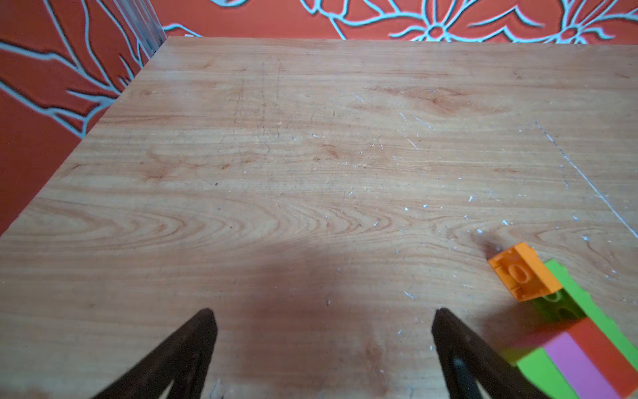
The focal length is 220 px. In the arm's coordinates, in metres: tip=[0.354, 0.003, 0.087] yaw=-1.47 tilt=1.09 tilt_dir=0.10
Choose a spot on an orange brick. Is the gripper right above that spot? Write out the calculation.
Orange brick: at (528, 279)
Going straight down, the gripper lands at: (324, 337)
Gap right in the picture ≈ 0.143 m
Gap up in the picture ≈ 0.030 m
Picture right, in the arm's axes = (cos(yaw), sin(yaw)) = (cos(-1.47), sin(-1.47)) = (0.101, -0.995)
Picture up, in the arm's axes = (-sin(yaw), cos(yaw)) = (0.995, 0.101)
Move = gap right × picture right + gap up × picture up = 0.143 × (0.101, -0.995) + 0.030 × (0.995, 0.101) = (0.044, -0.139) m
Target = tip + move = (0.354, 0.003) + (0.044, -0.139) = (0.398, -0.136) m
Length of the move = √(0.044² + (-0.139)²) = 0.146 m
Lined up (within 0.02 m)? 0.146 ≥ 0.02, so no
